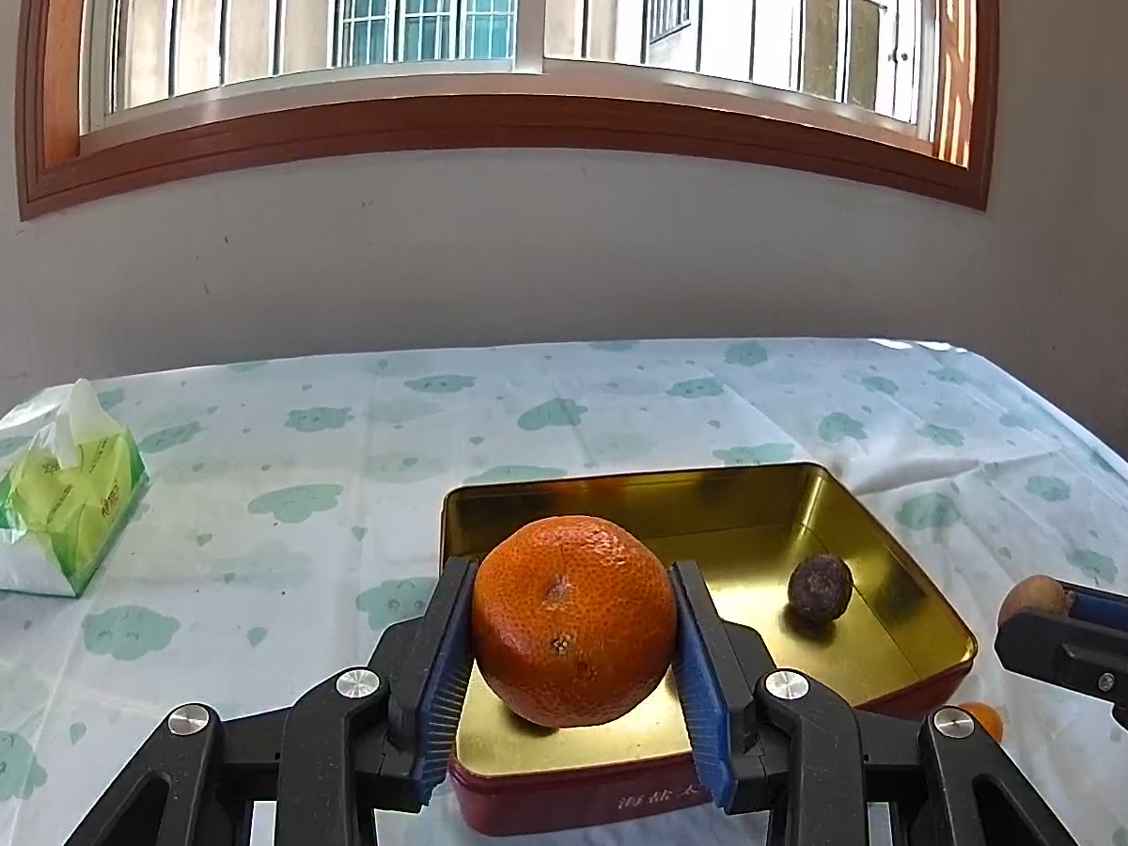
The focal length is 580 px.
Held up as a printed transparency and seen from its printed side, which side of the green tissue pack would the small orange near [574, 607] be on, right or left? right
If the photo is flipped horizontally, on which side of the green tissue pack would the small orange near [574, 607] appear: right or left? left
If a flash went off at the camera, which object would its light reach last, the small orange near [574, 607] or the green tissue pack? the green tissue pack
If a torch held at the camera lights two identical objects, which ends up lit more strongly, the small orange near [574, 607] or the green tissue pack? the small orange
